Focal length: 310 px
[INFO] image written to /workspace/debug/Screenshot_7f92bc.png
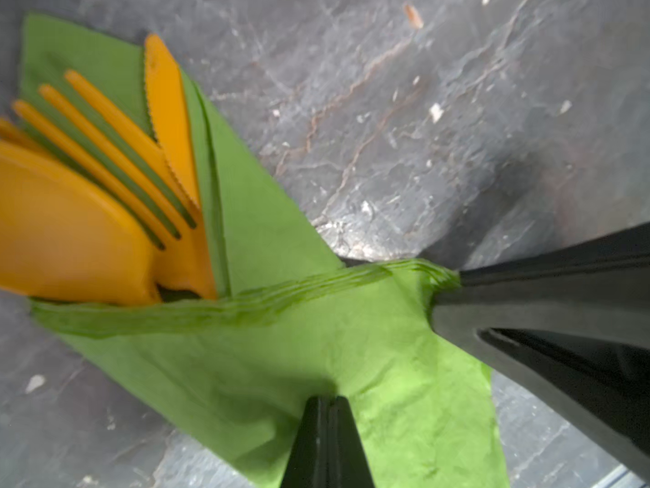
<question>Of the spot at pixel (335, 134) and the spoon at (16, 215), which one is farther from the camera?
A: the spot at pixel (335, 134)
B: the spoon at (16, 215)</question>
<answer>A: the spot at pixel (335, 134)</answer>
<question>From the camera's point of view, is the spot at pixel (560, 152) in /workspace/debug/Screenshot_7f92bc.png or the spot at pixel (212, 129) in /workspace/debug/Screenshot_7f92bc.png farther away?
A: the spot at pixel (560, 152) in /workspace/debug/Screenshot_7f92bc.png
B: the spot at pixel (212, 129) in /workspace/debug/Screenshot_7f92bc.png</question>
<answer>A: the spot at pixel (560, 152) in /workspace/debug/Screenshot_7f92bc.png</answer>
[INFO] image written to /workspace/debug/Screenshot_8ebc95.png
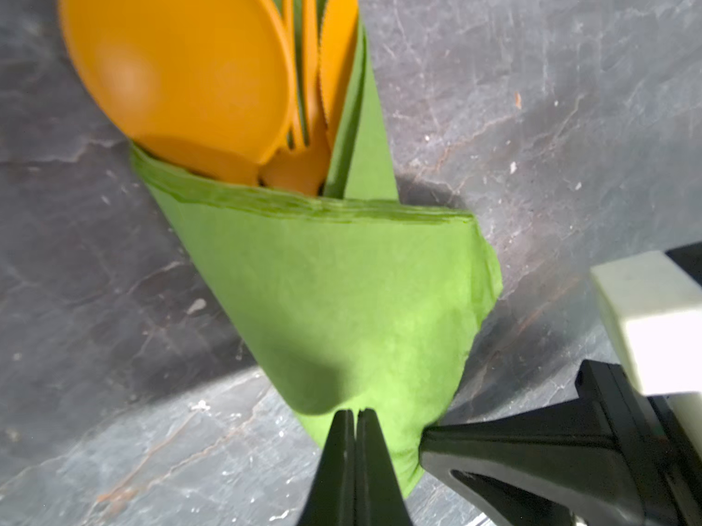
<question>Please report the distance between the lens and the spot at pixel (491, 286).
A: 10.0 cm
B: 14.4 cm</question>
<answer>B: 14.4 cm</answer>
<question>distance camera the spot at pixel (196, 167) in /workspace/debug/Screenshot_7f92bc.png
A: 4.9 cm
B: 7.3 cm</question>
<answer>B: 7.3 cm</answer>
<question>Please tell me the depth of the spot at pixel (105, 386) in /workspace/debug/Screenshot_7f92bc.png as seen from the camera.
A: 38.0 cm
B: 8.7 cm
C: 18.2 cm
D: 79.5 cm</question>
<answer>B: 8.7 cm</answer>
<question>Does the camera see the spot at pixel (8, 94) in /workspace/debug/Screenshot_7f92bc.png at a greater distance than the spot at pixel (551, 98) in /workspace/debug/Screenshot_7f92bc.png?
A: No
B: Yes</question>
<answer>A: No</answer>
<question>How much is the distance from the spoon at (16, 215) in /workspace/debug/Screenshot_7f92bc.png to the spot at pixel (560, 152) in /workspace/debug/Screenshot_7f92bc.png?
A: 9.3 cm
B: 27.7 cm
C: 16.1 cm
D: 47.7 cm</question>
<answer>C: 16.1 cm</answer>
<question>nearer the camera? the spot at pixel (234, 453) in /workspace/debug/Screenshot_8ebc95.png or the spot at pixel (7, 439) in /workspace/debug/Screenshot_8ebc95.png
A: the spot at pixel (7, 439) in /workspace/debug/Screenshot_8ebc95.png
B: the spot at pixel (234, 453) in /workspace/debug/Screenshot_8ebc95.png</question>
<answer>A: the spot at pixel (7, 439) in /workspace/debug/Screenshot_8ebc95.png</answer>
